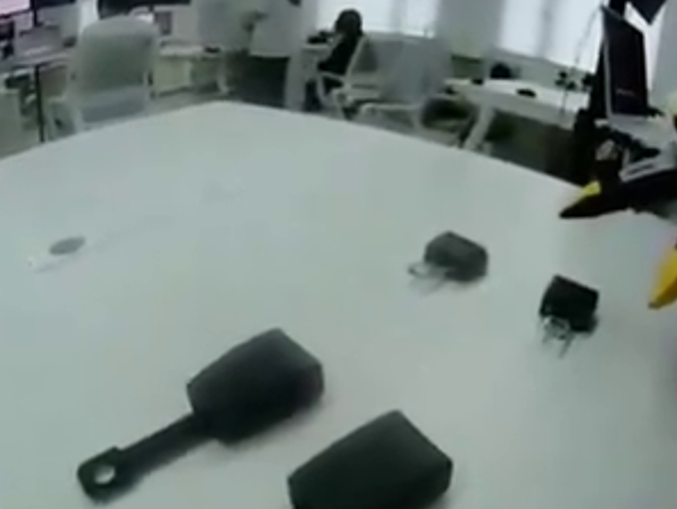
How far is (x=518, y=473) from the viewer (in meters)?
0.246

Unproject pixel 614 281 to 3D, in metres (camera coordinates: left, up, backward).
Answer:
(-0.299, -0.023, -0.466)

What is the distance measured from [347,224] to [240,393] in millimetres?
302

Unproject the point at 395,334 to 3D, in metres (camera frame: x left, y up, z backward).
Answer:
(-0.043, -0.060, -0.359)

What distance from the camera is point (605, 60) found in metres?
0.836

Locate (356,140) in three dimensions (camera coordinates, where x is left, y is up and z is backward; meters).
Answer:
(-0.033, 0.211, -0.879)

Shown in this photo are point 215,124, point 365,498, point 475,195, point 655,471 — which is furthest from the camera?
point 215,124

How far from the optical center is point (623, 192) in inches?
14.45

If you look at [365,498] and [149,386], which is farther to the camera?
[149,386]

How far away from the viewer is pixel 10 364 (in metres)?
0.290

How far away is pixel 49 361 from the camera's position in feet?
0.980

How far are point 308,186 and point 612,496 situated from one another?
0.508 meters

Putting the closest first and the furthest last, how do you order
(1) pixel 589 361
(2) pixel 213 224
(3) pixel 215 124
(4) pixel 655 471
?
(4) pixel 655 471 → (1) pixel 589 361 → (2) pixel 213 224 → (3) pixel 215 124

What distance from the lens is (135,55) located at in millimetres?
2053

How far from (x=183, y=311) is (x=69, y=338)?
94mm

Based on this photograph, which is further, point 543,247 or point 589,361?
point 543,247

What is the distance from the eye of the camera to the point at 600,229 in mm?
602

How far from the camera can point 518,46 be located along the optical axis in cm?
415.4

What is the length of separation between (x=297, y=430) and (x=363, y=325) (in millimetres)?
117

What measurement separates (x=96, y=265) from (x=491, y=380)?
0.361 meters

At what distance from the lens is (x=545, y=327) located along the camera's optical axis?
380 mm

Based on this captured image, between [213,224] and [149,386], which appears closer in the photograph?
[149,386]

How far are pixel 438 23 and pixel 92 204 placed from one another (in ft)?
15.568
